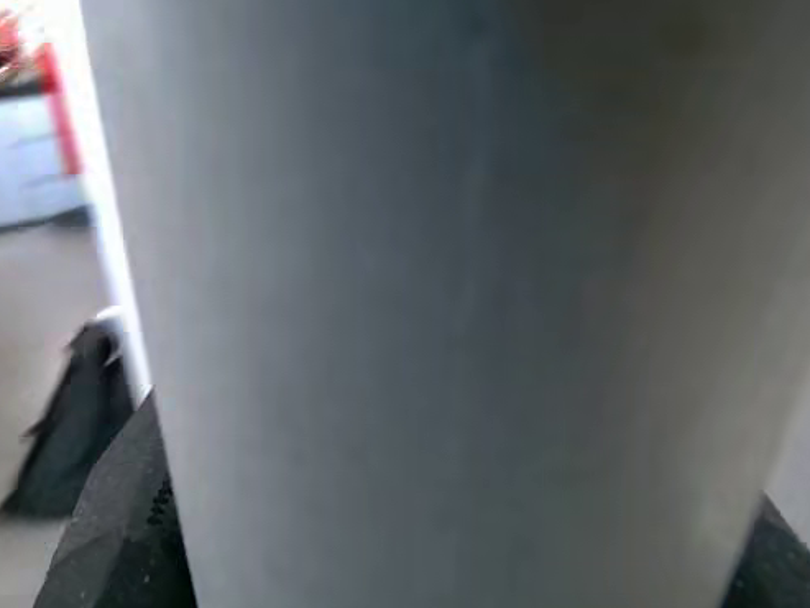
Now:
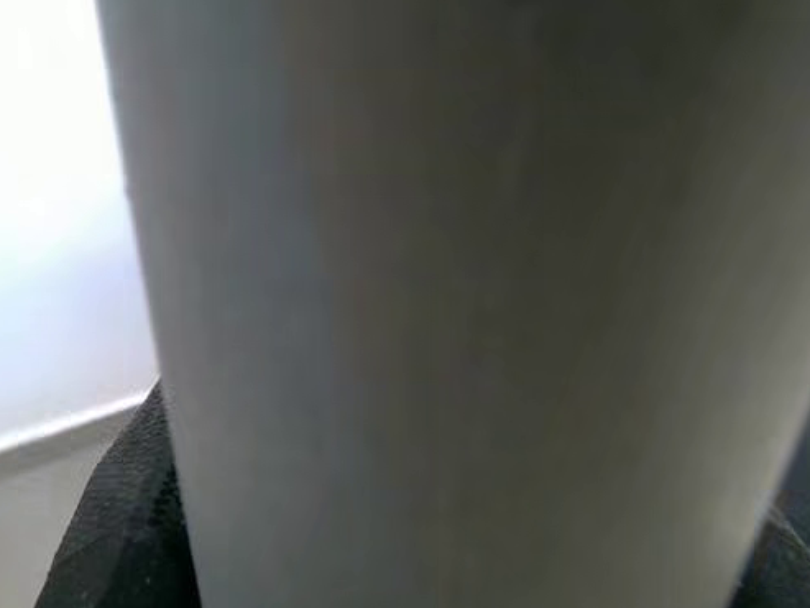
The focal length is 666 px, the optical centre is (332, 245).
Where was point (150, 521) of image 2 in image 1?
on the gripper
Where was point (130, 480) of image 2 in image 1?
on the gripper
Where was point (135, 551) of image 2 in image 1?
on the gripper
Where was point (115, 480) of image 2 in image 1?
on the gripper
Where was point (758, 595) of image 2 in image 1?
on the gripper
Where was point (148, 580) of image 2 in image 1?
on the gripper
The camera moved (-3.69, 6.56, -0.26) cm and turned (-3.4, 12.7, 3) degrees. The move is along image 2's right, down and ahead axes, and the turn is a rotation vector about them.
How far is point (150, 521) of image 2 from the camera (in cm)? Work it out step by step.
Same point in image 1: it moves with the camera, so can't triangulate
Depth ~ 6.2 cm
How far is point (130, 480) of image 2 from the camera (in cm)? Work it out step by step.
Same point in image 1: it moves with the camera, so can't triangulate
Depth ~ 6.6 cm
